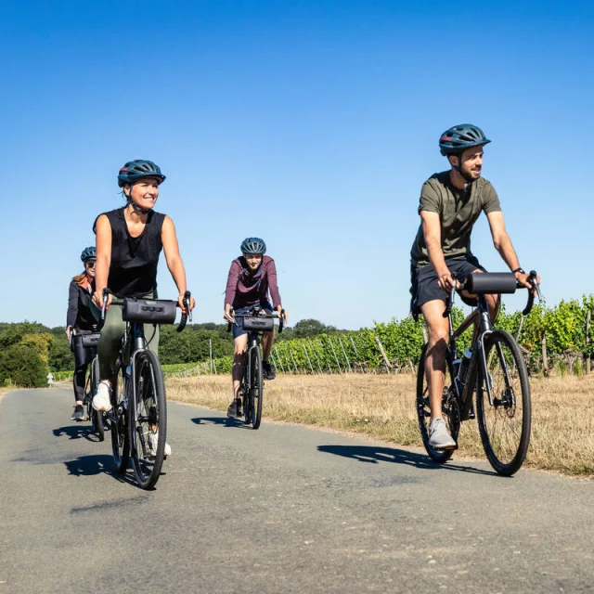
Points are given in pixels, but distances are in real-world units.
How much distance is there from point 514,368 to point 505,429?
1.27 ft

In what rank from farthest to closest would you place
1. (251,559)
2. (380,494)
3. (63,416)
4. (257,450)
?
(63,416) → (257,450) → (380,494) → (251,559)

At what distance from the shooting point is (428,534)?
9.68ft

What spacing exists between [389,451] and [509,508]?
2500 millimetres

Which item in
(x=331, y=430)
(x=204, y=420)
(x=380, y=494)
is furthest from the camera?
(x=204, y=420)

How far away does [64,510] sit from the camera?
3871mm

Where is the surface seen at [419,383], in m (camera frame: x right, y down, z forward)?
(0.99, 0.70, 5.62)

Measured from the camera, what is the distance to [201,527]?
3.28m

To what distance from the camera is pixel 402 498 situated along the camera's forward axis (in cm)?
371

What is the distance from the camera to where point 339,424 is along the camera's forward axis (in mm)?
7949

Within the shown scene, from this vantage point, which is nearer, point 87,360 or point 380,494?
point 380,494

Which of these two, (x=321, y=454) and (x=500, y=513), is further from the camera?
(x=321, y=454)

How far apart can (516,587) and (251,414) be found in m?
6.45

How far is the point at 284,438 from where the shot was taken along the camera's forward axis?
6.95m

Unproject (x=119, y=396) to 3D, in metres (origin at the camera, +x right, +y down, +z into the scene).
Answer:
(-1.30, 0.73, 5.14)

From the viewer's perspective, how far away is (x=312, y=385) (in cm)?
2292

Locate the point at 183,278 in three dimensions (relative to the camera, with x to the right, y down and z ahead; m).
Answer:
(-0.83, -0.13, 5.11)

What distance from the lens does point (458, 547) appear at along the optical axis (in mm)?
2734

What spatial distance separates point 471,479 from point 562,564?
5.91 ft

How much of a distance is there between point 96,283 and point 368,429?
355cm

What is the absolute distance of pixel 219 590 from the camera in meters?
2.38

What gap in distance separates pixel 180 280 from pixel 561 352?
26.5 meters

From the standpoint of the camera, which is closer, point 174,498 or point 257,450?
point 174,498
